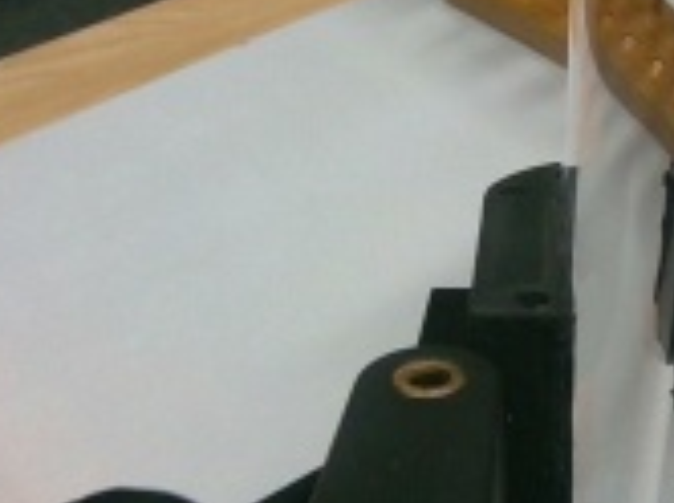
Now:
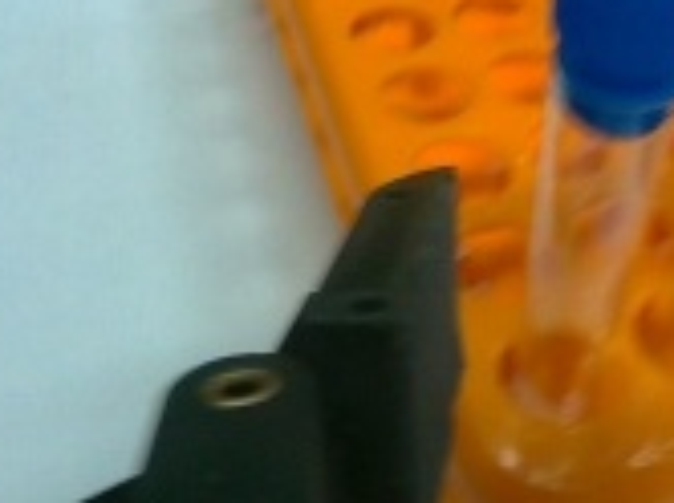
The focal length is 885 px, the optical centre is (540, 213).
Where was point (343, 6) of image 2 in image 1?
out of view
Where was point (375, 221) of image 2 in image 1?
on the gripper
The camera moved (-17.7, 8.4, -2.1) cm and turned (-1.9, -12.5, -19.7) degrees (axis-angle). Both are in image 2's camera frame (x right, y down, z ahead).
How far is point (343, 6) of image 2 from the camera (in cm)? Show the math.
Match in image 1: out of view, so can't triangulate
Depth by eye ≈ 19.2 cm
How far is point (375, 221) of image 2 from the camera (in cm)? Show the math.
Match in image 1: it moves with the camera, so can't triangulate
Depth by eye ≈ 9.3 cm
